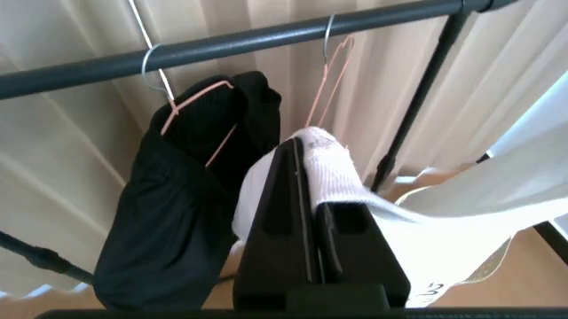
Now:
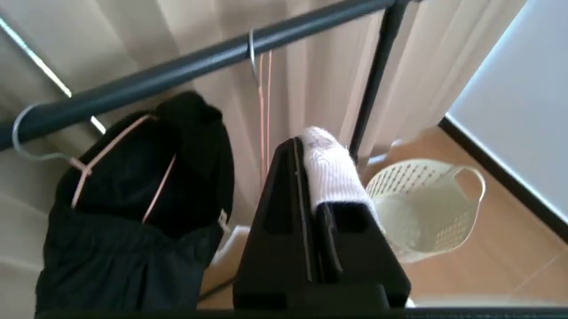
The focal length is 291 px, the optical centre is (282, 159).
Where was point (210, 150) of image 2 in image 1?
[266, 126]
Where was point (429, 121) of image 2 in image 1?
[469, 156]
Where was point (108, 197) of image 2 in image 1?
[182, 141]
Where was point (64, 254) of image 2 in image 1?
[146, 173]
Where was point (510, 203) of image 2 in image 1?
[546, 253]
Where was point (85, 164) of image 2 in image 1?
[176, 105]
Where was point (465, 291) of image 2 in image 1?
out of view
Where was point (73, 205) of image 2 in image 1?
[162, 133]
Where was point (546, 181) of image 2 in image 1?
out of view
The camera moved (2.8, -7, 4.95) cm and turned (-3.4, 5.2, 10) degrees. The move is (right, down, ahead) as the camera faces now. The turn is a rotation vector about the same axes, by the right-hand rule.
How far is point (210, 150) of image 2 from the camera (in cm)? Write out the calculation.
Match in image 1: (266, 126)
Lens distortion: small
Without the rotation = (266, 126) rotated by (3.4, -5.2, -10) degrees = (232, 114)
Shift in y = 114 - 150 = -36 px
Pixels from centre = 114 - 159 = -45 px
Depth = (focal length * move down - pixels from centre * move ahead) / shift = (291 * (-7) - (-45) * 4.95) / (-36) = (-2037 - (-222.75)) / (-36) = -1814.25 / (-36) = 50.4 cm
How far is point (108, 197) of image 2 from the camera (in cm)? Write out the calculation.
Match in image 1: (182, 141)
Lens distortion: small
Without the rotation = (182, 141) rotated by (3.4, -5.2, -10) degrees = (148, 143)
Shift in y = 143 - 197 = -54 px
Pixels from centre = 143 - 159 = -16 px
Depth = (focal length * move down - pixels from centre * move ahead) / shift = (291 * (-7) - (-16) * 4.95) / (-54) = (-2037 - (-79.2)) / (-54) = -1957.8 / (-54) = 36.3 cm
